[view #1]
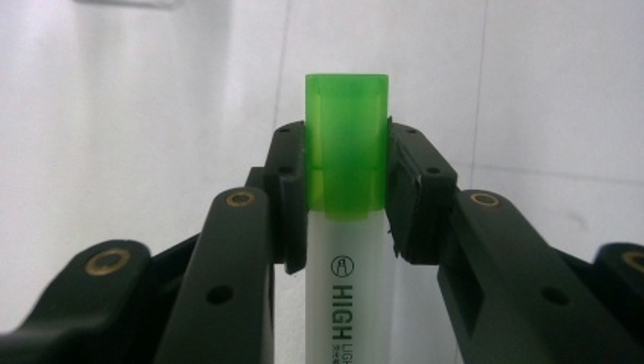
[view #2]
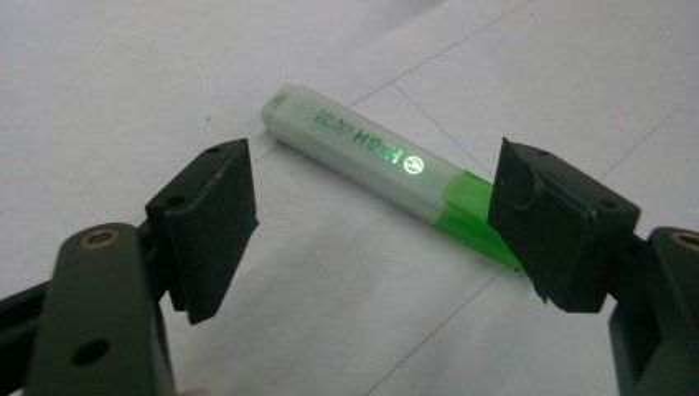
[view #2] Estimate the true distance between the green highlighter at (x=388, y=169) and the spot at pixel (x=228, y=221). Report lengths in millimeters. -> around 67mm
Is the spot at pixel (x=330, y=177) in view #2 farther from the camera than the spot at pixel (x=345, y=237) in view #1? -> yes
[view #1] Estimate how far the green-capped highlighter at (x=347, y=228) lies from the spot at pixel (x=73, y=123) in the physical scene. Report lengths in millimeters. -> around 148mm
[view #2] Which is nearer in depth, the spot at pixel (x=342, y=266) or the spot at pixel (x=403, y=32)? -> the spot at pixel (x=342, y=266)
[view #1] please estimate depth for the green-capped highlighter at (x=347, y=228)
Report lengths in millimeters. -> around 106mm
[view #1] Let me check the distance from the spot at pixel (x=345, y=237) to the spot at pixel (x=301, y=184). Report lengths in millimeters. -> around 32mm
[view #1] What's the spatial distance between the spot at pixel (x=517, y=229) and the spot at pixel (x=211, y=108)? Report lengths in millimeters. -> around 138mm
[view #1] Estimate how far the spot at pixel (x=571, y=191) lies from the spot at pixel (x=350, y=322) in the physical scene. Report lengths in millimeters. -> around 117mm
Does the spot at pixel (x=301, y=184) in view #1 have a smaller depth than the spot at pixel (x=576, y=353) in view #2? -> yes
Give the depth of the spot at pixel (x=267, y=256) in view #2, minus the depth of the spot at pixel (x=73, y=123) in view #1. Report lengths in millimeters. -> -26mm
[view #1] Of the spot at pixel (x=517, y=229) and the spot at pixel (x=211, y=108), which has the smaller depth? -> the spot at pixel (x=517, y=229)
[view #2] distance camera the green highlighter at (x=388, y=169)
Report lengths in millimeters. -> around 137mm
